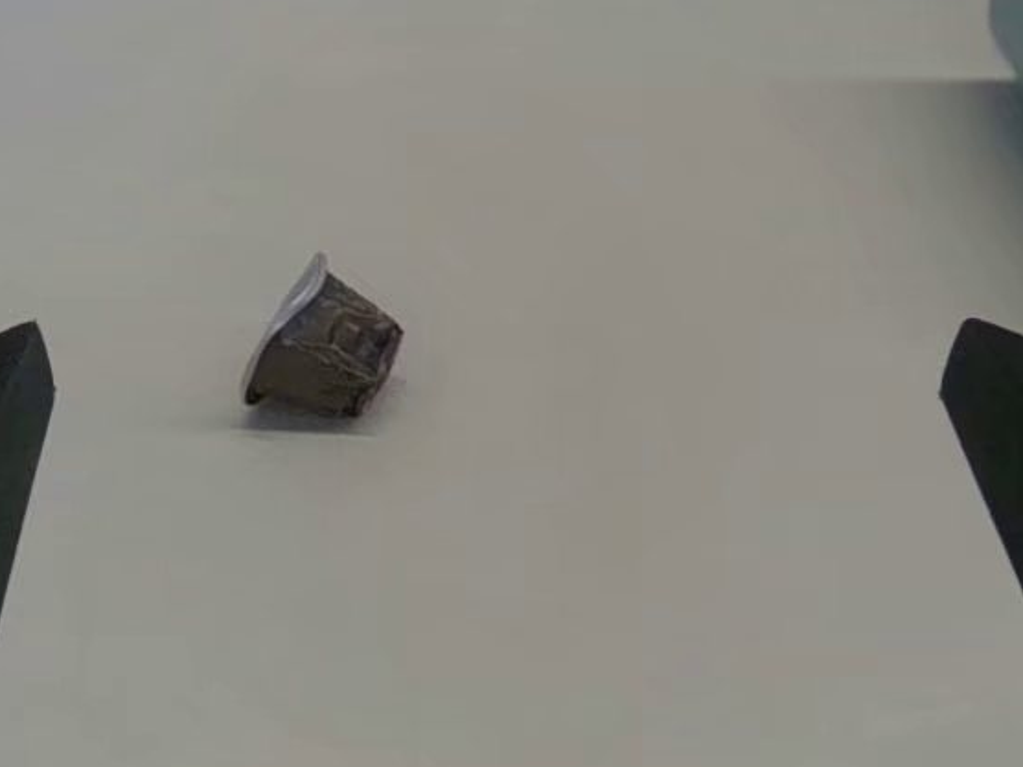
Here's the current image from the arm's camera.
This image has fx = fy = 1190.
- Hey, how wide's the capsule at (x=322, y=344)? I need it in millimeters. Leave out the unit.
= 28
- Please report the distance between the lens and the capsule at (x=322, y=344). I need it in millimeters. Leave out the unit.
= 252
